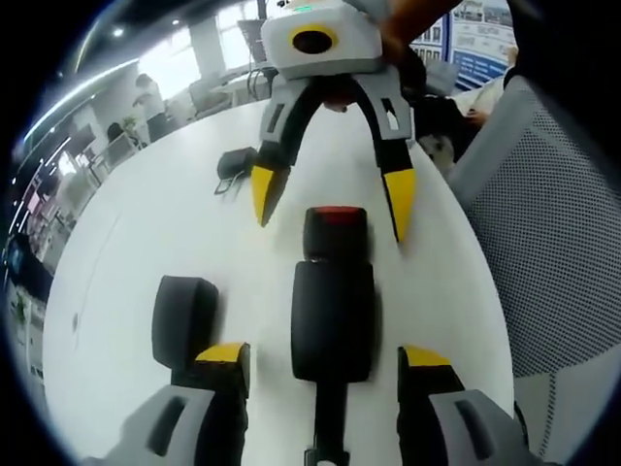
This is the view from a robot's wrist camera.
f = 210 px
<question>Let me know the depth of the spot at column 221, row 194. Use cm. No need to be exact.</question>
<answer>Approximately 23 centimeters.</answer>
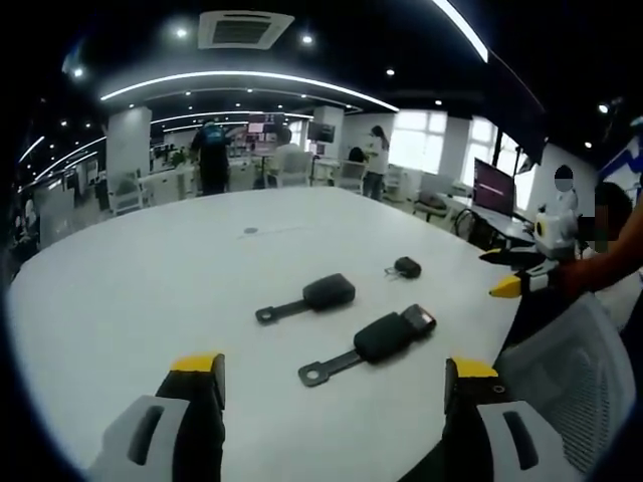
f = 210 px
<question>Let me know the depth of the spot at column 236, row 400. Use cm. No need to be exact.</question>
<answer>Approximately 17 centimeters.</answer>
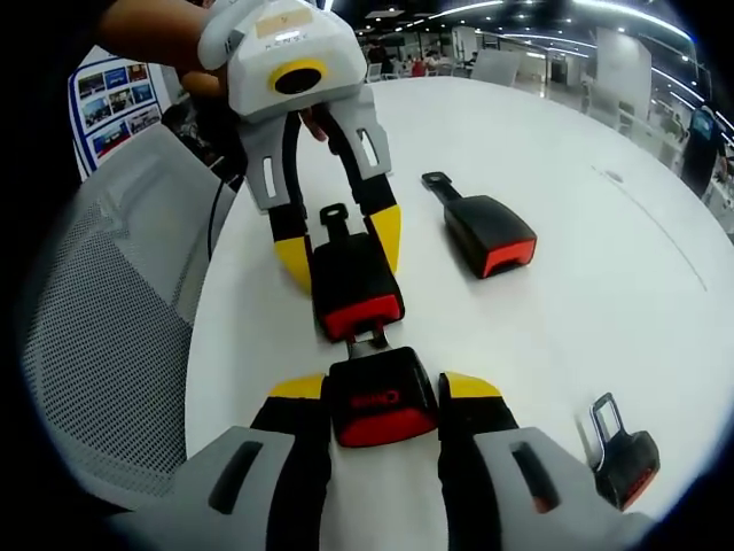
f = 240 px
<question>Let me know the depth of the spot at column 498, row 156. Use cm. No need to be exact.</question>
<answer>Approximately 30 centimeters.</answer>
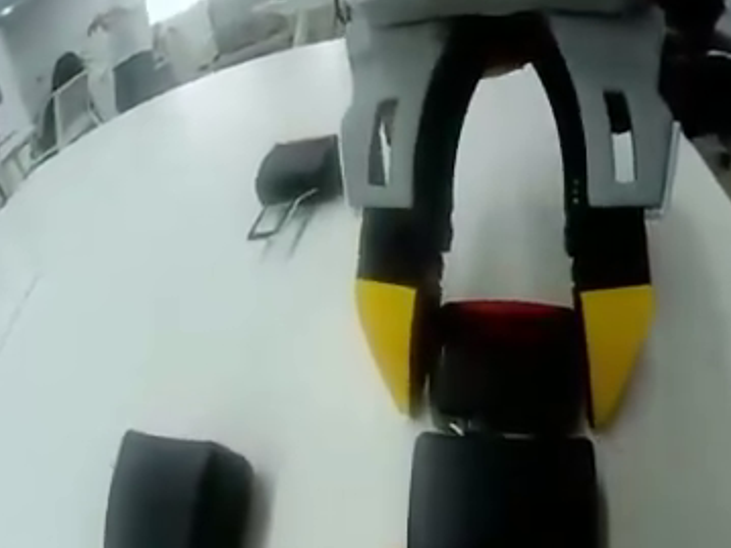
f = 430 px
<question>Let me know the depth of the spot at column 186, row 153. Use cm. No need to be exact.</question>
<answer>Approximately 39 centimeters.</answer>
